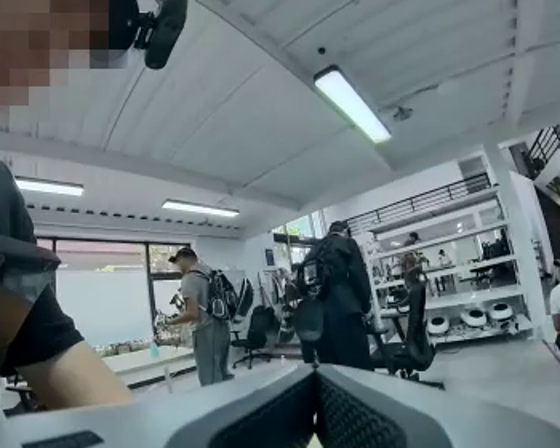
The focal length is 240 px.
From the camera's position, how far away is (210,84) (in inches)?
73.71

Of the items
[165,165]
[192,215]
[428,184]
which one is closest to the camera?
[165,165]

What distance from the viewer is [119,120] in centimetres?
203.0

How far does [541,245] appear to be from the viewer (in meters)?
3.209

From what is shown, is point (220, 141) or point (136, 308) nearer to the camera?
point (220, 141)

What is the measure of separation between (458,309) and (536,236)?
9.906ft

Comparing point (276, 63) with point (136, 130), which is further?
point (136, 130)

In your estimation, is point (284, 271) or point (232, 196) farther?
point (284, 271)

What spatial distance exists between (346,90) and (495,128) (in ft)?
8.628

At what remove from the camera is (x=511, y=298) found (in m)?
2.223

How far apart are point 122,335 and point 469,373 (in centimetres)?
502.6

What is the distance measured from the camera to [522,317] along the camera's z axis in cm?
196.4

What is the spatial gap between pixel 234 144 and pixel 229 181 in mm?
922

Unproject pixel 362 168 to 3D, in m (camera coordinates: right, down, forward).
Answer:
(1.287, -0.893, 3.661)

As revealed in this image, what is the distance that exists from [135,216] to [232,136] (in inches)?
106.55

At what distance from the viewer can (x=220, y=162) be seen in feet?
9.985

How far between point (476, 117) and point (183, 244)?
551.7 centimetres

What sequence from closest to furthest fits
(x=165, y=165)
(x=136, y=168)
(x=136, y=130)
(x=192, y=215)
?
(x=136, y=130) < (x=136, y=168) < (x=165, y=165) < (x=192, y=215)

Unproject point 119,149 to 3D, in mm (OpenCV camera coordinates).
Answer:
(-1749, -815, 2408)

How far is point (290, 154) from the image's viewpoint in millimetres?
3075

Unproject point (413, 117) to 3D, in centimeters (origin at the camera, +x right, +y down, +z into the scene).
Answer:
(153.8, -129.5, 249.6)

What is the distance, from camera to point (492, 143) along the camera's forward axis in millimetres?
2528

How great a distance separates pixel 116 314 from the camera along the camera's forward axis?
3723 mm
